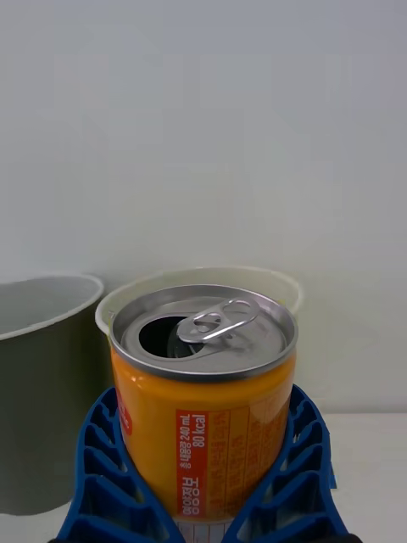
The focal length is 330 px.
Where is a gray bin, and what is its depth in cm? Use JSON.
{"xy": [52, 357], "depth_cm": 32.4}
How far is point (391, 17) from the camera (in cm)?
33.1
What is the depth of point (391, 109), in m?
0.353
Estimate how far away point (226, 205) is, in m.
0.405
